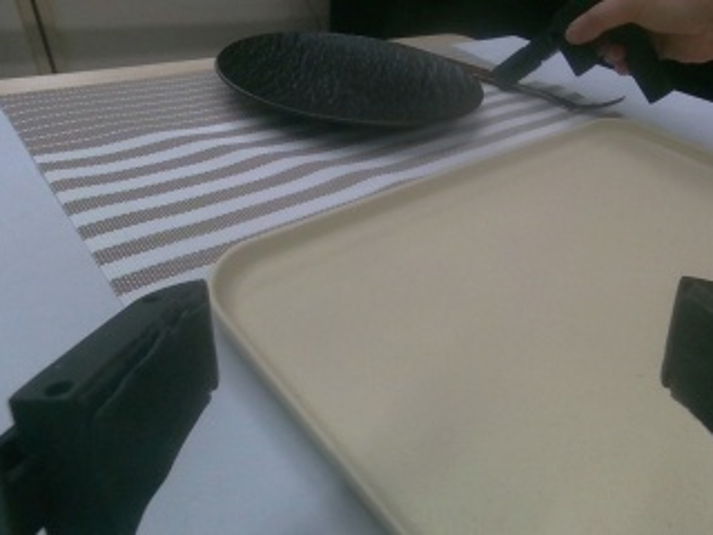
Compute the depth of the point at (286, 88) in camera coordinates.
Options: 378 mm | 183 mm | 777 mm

378 mm

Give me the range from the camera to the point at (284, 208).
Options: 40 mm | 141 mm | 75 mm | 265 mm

265 mm

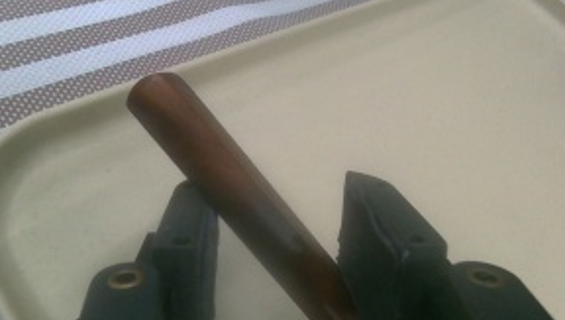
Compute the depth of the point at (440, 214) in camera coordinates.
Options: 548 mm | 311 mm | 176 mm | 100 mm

176 mm

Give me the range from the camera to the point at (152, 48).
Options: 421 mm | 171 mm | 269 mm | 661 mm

171 mm

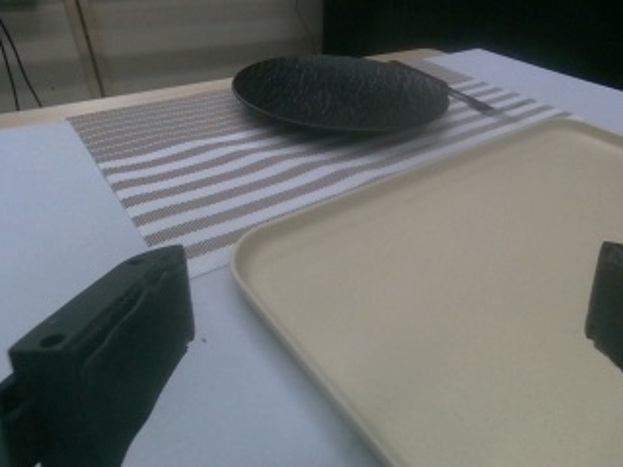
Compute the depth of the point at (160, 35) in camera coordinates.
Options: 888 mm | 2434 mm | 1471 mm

1471 mm

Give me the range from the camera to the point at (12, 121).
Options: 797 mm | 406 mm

406 mm

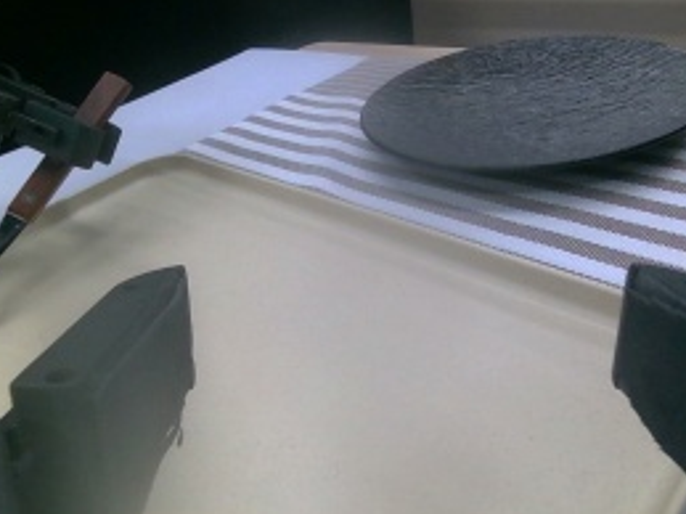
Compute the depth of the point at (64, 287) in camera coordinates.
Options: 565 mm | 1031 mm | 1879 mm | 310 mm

310 mm

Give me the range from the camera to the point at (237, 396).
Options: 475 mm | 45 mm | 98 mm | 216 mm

216 mm

